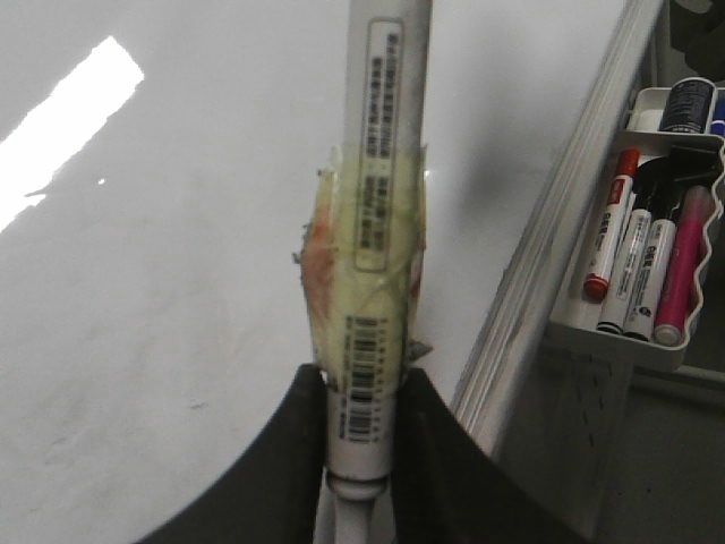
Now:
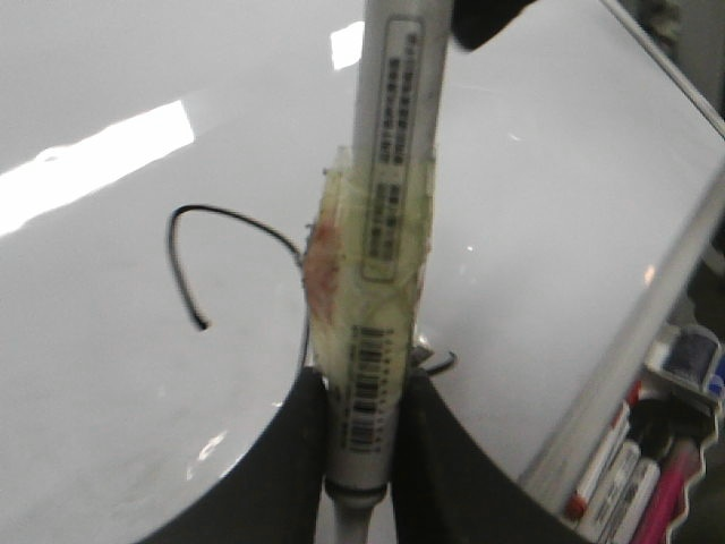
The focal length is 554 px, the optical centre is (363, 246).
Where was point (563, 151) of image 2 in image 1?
out of view
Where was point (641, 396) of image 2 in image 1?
[640, 163]
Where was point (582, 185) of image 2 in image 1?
out of view
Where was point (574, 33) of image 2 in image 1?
out of view
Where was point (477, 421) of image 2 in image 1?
[450, 224]
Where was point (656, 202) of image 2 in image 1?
out of view
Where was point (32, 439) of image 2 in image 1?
out of view
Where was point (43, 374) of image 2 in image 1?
out of view
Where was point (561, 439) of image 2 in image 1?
[544, 213]
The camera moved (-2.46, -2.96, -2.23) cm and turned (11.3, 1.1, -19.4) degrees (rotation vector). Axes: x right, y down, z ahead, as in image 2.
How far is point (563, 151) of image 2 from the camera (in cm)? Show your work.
In image 1: out of view, so can't triangulate
Depth by eye ≈ 35.7 cm
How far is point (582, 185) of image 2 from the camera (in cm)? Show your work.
In image 1: out of view, so can't triangulate
Depth by eye ≈ 35.1 cm
